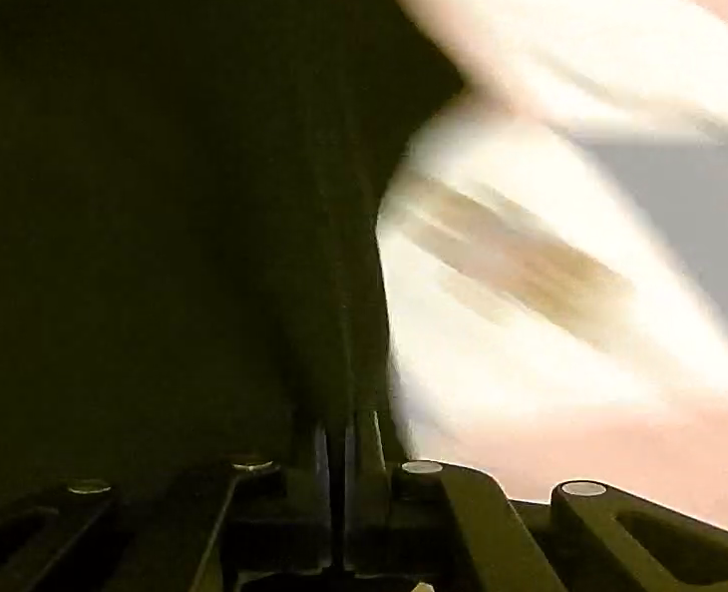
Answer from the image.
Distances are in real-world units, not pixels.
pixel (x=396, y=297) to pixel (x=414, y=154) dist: 60 millimeters
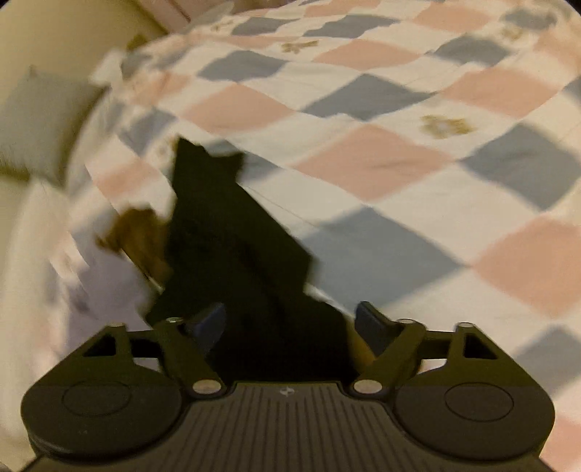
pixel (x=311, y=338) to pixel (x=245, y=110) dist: 407 millimeters
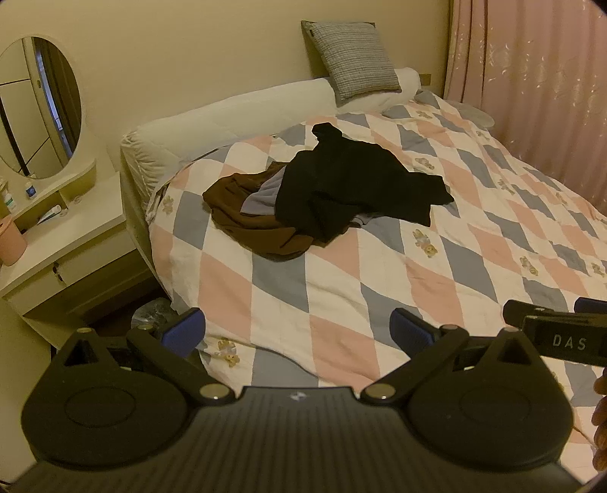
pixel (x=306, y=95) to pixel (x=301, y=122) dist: 121 millimeters
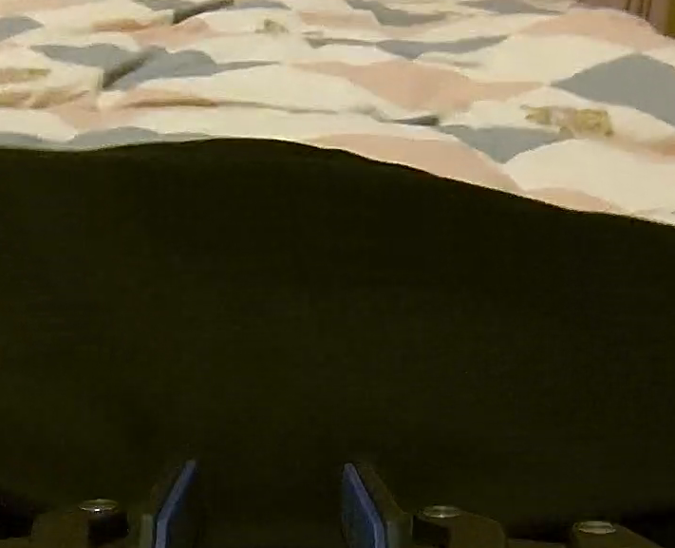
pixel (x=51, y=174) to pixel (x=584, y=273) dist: 206 millimeters
